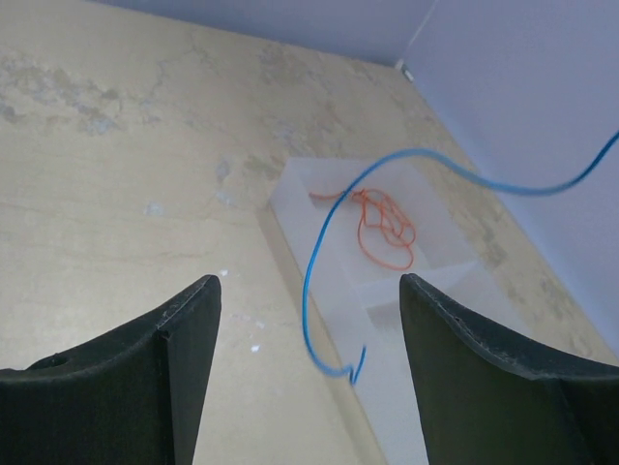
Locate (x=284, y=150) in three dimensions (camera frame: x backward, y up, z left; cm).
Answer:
(-50.1, 9.7, 2.9)

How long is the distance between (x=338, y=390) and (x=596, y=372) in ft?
0.971

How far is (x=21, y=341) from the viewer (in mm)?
266

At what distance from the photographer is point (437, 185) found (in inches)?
23.73

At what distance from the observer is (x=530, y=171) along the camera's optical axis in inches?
25.68

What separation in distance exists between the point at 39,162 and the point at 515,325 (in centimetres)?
45.2

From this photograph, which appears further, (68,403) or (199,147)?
(199,147)

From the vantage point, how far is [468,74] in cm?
73.8

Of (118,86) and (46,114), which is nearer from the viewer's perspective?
(46,114)

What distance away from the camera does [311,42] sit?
2.469 ft

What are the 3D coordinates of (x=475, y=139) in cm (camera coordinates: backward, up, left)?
(-73.2, 16.3, -29.0)

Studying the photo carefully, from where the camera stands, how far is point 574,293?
0.586 metres

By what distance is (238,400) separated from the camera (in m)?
0.299

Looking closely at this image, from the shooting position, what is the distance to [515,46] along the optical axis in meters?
0.665

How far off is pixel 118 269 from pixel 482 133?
2.060 ft

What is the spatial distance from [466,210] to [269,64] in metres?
0.354

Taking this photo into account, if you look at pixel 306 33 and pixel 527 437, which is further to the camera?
pixel 306 33
